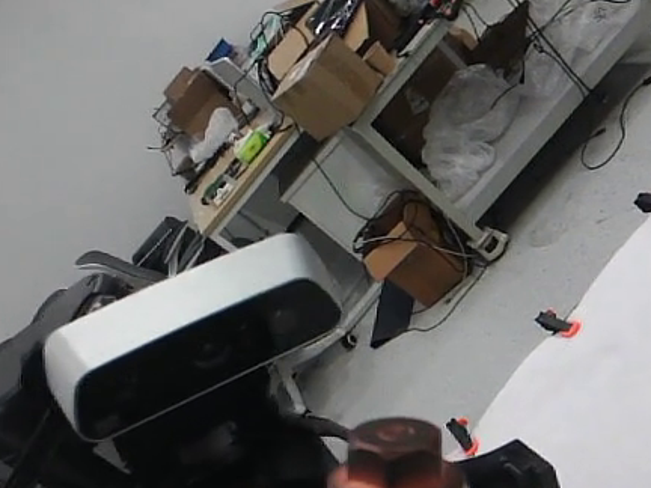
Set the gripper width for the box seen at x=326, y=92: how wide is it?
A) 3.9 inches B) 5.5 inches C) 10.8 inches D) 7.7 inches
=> C
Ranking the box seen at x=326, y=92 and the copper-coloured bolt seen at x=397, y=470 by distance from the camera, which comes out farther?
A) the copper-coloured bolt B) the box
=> B
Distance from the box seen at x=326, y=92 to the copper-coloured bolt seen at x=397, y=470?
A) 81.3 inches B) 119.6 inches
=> A
